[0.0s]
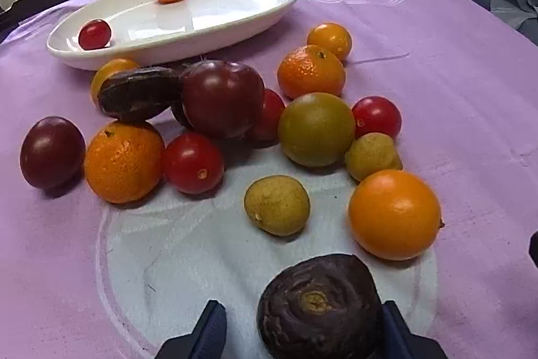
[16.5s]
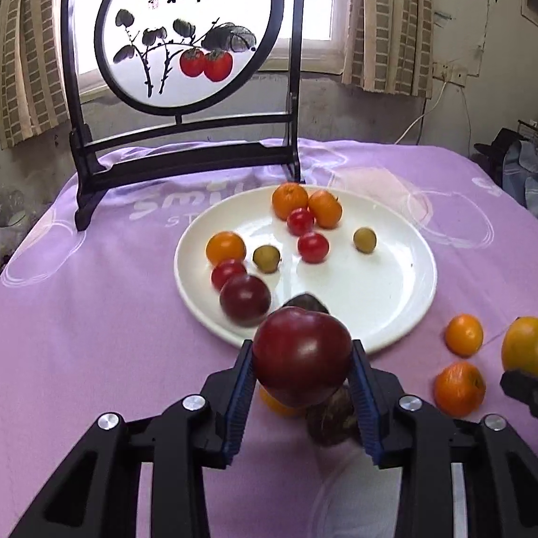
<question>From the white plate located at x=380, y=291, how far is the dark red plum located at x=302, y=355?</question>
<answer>Roughly 7.6 in</answer>
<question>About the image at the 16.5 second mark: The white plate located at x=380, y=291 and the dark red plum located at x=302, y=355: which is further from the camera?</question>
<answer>The white plate</answer>
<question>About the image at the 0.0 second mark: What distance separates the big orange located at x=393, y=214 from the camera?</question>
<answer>Roughly 4.8 in</answer>
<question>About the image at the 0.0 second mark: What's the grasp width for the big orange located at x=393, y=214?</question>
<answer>Roughly 1.5 in</answer>
